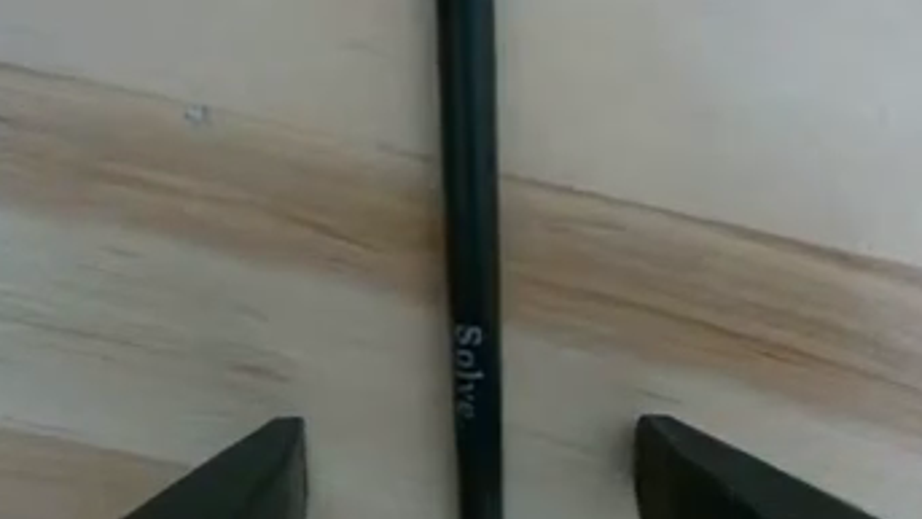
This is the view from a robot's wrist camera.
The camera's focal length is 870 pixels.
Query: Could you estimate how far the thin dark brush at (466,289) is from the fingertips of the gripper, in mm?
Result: It's 20 mm.
